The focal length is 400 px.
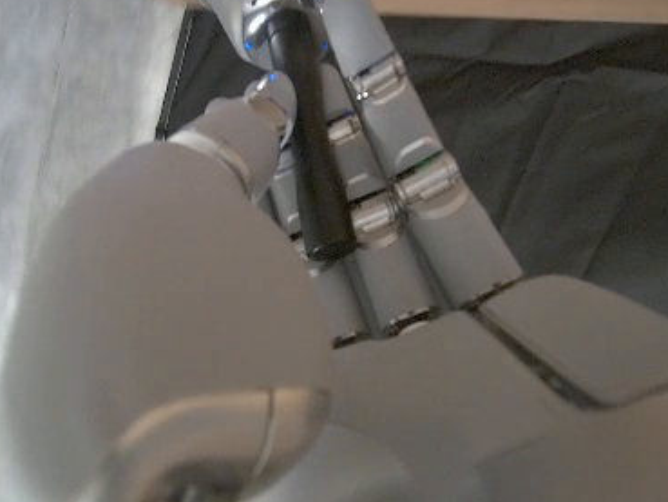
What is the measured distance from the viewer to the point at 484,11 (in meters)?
0.56

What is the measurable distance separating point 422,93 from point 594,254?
30.3cm

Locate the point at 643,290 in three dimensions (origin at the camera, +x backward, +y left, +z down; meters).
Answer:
(-0.482, -0.334, 0.040)

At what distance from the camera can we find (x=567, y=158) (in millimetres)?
527

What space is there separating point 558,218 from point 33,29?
3.073 feet

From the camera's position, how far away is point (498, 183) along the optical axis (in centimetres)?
56.3

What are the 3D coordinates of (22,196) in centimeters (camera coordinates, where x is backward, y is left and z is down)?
(-78.1, 66.0, -10.5)

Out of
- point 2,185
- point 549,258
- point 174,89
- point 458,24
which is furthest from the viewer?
point 174,89

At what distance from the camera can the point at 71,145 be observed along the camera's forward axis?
0.82 m

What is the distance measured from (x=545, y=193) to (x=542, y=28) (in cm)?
19.5

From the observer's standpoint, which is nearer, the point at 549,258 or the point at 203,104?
the point at 549,258

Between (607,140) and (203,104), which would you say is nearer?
(607,140)

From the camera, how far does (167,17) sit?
2.944 feet

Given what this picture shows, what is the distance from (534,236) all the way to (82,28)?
895mm

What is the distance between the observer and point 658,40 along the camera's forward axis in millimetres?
497

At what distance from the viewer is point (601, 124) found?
0.51 metres

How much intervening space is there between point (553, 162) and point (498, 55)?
0.514 ft

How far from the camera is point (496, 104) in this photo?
1.873ft

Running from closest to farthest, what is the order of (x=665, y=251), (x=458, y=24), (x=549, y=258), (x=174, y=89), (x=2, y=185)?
(x=665, y=251) < (x=549, y=258) < (x=458, y=24) < (x=2, y=185) < (x=174, y=89)

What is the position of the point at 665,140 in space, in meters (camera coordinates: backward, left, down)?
(-0.484, -0.357, -0.111)

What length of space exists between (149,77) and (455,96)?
704 millimetres

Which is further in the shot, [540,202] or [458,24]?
[458,24]

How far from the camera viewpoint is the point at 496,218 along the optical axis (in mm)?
563
